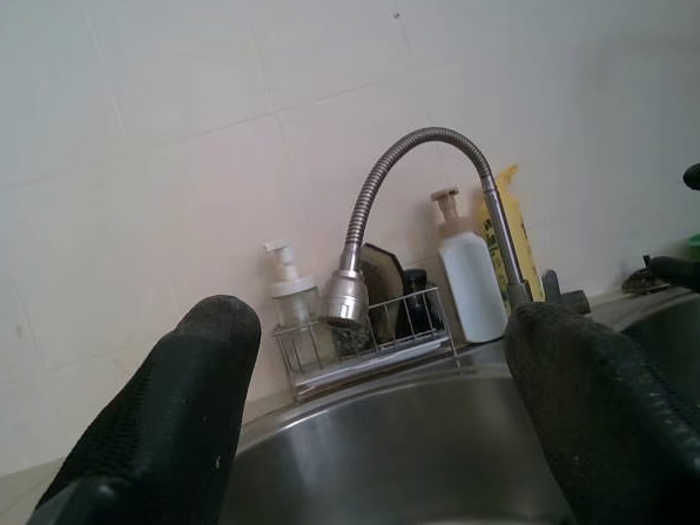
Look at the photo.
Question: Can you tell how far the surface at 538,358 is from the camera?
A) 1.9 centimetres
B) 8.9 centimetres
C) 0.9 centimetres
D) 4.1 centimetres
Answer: B

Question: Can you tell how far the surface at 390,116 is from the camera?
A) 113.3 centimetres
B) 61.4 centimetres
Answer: B

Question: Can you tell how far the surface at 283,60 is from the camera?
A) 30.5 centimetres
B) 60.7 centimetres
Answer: B

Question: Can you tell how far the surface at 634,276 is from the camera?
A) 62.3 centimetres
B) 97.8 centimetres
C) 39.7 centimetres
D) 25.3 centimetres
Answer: A

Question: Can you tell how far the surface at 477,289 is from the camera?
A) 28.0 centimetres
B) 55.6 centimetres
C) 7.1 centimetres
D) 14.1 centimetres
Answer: B

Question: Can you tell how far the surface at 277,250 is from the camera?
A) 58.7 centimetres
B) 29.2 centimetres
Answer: A

